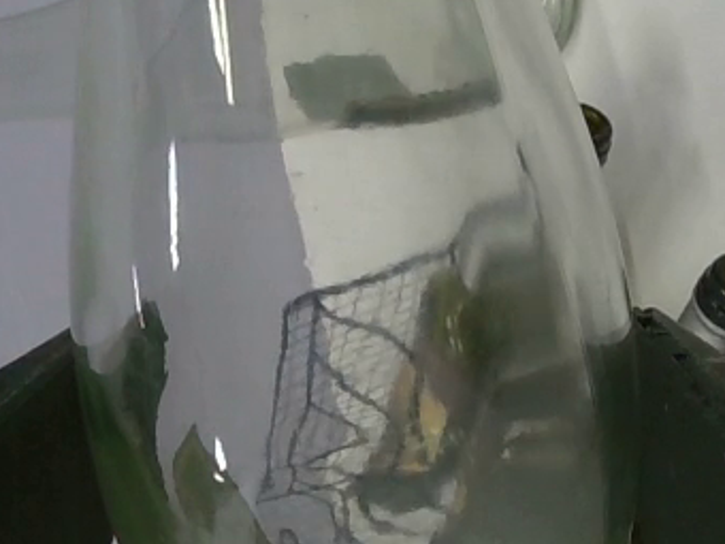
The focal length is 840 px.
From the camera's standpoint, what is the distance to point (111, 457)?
0.128 meters

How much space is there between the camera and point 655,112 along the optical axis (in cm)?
34.2

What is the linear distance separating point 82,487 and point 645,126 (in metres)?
0.293

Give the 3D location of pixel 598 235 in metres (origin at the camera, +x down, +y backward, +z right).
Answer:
(-0.017, -0.375, 0.108)

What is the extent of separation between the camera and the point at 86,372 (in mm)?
123

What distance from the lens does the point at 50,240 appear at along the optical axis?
639mm

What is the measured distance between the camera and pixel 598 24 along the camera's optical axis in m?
0.355

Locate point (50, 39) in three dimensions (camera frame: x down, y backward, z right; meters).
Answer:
(-0.079, -0.287, -0.106)

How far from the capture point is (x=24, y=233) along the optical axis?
24.80 inches

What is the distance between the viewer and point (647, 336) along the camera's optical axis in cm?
12.5

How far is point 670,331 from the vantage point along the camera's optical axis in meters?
0.124

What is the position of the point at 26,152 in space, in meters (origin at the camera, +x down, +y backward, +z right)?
(-0.088, -0.626, -0.246)

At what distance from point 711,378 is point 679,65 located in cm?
25.4

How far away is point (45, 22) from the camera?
28.8 cm
